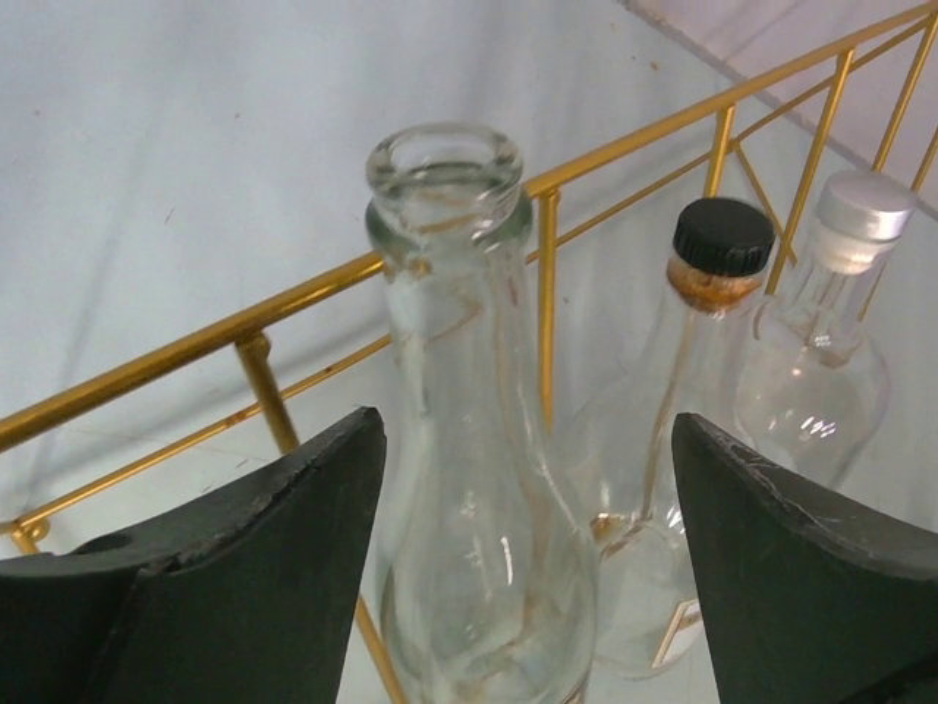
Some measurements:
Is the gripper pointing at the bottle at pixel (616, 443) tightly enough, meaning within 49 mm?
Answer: Nope
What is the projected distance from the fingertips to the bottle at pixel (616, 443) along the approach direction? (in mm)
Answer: 44
